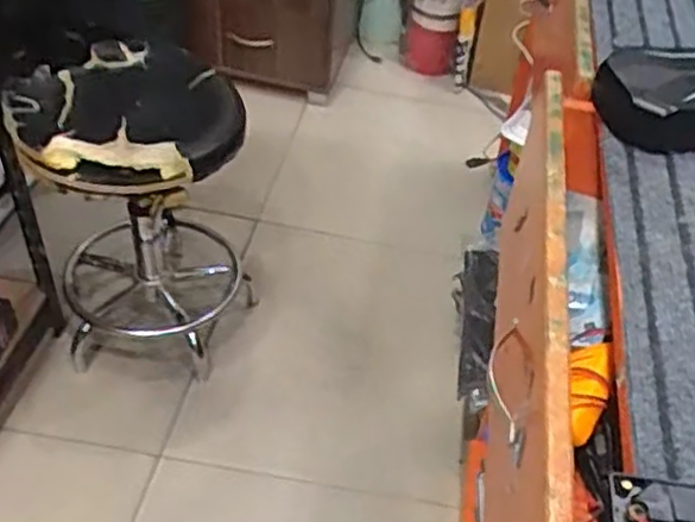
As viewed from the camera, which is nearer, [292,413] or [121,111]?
[121,111]

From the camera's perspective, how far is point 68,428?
132.5 cm

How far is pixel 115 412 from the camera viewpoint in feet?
4.47

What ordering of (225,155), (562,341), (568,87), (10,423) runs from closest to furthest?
(562,341), (568,87), (225,155), (10,423)

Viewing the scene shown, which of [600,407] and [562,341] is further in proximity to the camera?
[600,407]

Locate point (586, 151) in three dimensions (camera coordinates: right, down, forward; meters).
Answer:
(0.249, -0.114, 0.806)

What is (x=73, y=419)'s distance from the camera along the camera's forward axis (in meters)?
1.34

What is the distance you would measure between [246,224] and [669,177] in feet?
4.03

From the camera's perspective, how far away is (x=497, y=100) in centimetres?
223.2

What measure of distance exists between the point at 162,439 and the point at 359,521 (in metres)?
0.36

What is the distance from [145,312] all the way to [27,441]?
0.32m

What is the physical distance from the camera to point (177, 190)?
1.19 m

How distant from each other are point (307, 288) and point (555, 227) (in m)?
1.03

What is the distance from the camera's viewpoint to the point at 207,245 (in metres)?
1.59

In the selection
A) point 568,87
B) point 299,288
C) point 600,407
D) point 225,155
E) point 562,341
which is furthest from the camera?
point 299,288

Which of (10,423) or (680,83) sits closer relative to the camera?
(680,83)

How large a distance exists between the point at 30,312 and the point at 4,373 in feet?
0.45

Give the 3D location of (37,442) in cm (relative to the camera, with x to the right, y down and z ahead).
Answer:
(-49.2, 29.4, 129.8)

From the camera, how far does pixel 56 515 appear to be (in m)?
1.23

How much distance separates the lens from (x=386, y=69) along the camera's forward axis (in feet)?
7.77

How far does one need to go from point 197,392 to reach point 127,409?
118mm

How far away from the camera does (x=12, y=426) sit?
131.8 centimetres

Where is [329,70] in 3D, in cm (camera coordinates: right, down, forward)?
(-4.1, -50.3, 215.8)
